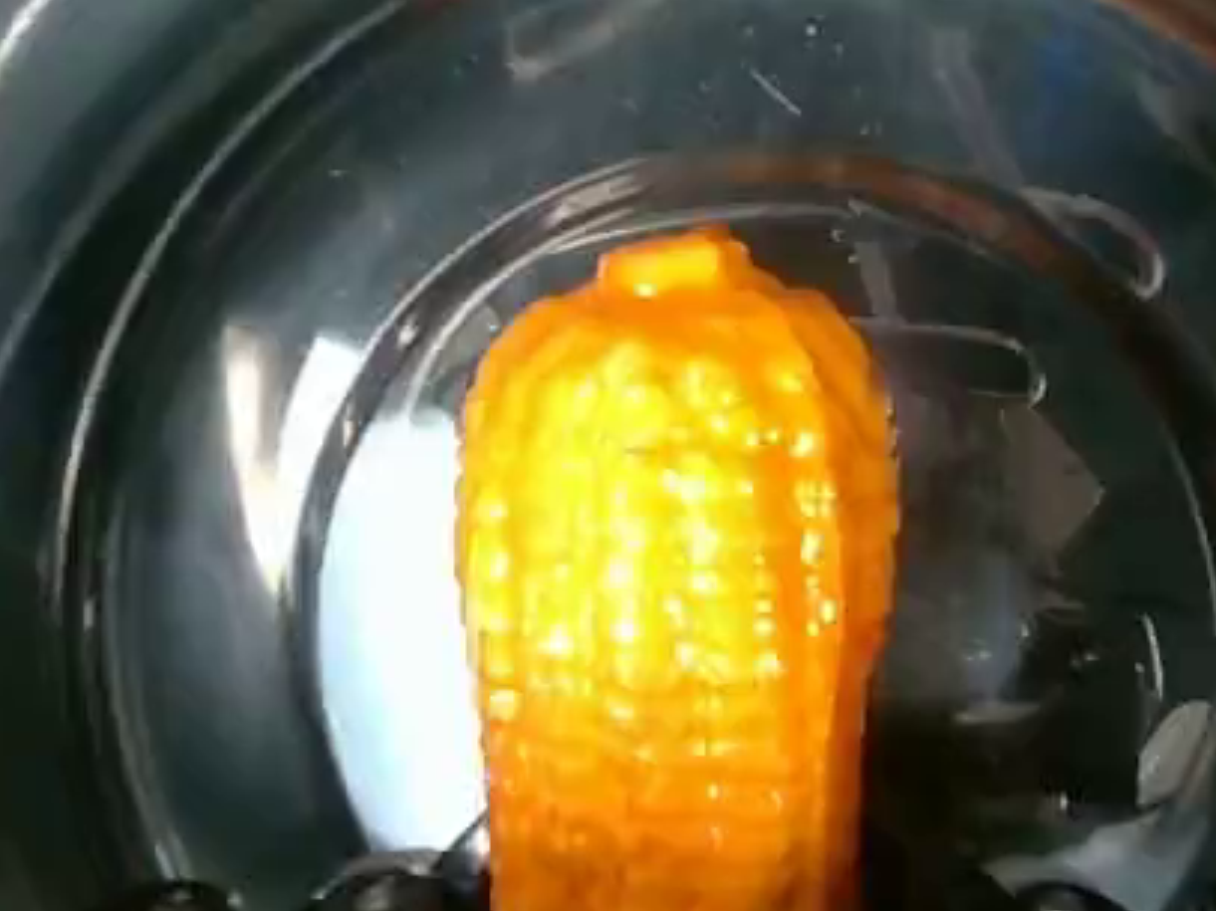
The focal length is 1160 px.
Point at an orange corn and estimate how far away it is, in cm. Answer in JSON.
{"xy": [679, 470], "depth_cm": 10.0}
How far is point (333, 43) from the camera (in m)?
0.15
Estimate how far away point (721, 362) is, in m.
0.10
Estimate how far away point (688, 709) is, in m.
0.10
